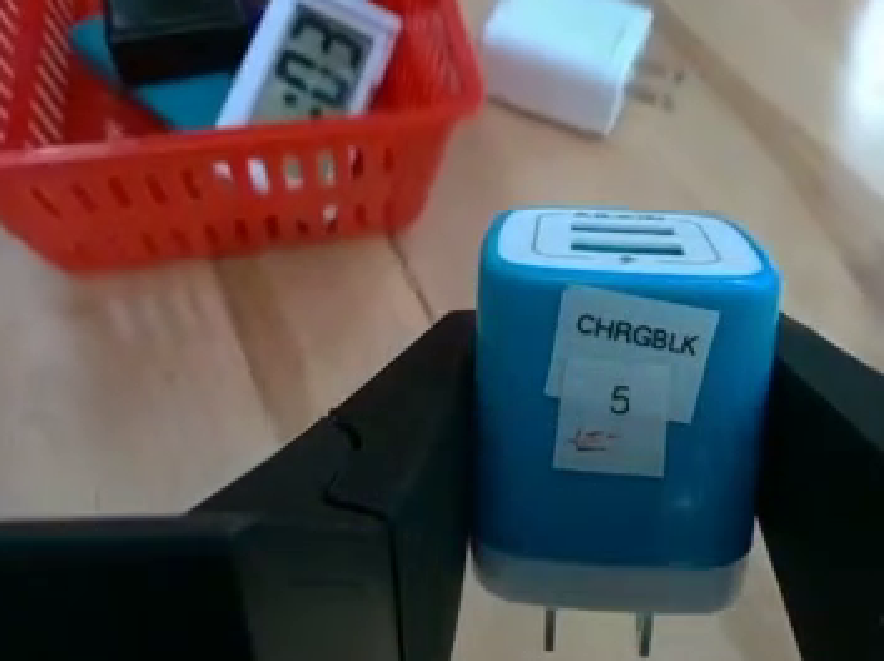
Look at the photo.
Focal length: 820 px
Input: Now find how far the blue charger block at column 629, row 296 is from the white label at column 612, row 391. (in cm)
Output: 1.0
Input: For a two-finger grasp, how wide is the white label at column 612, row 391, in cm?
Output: 1.1
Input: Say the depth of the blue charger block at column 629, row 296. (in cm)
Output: 8.3
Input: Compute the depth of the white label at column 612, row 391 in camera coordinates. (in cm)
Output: 8.5
